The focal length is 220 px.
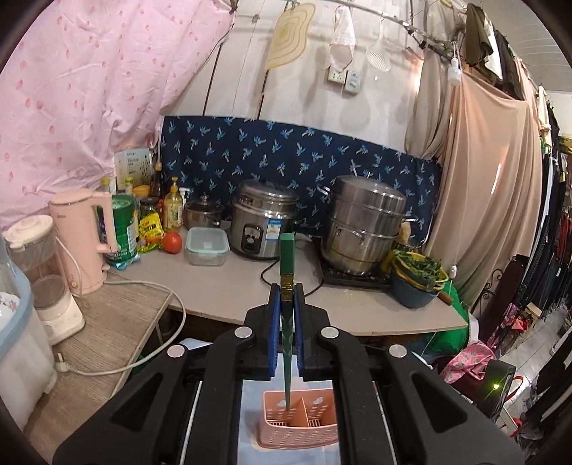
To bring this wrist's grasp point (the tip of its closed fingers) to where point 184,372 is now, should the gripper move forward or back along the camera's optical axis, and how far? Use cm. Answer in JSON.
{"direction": "back", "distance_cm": 7.6}

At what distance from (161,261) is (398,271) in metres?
0.822

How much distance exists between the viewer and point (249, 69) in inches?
34.30

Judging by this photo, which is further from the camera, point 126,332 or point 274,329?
point 126,332

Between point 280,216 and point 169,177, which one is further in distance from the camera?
point 169,177

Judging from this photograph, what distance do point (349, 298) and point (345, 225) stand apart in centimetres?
24.5

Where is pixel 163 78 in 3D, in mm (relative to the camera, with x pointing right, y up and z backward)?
(-504, 629, -627)

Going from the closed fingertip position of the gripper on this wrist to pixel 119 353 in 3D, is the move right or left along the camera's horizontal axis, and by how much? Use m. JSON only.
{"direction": "left", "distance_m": 0.321}

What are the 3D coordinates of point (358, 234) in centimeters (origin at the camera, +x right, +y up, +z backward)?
(22.8, -0.9, -67.5)

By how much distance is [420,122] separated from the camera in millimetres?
917

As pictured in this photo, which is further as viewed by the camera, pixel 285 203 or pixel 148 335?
pixel 285 203

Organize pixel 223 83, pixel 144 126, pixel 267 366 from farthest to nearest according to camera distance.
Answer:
pixel 223 83, pixel 144 126, pixel 267 366

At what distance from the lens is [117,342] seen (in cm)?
30.1

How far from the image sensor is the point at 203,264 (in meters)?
0.690

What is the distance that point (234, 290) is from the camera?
0.615 m

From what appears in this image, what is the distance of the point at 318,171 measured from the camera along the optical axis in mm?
966

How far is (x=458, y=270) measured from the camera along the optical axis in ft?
3.394

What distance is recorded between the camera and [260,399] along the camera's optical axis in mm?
346

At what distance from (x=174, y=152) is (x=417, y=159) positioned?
1.218m

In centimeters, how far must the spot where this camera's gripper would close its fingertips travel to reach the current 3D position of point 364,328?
54.4

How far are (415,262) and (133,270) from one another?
929mm

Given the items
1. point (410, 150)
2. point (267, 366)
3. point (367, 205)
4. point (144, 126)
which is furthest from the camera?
point (410, 150)

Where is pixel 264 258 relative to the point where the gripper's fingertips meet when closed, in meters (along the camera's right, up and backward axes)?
(-0.084, -0.062, -0.674)

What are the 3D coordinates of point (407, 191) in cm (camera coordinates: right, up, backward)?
(60.7, 20.5, -97.8)

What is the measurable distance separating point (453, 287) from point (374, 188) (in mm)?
929

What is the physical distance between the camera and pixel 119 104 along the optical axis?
0.522 metres

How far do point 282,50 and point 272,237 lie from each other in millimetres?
763
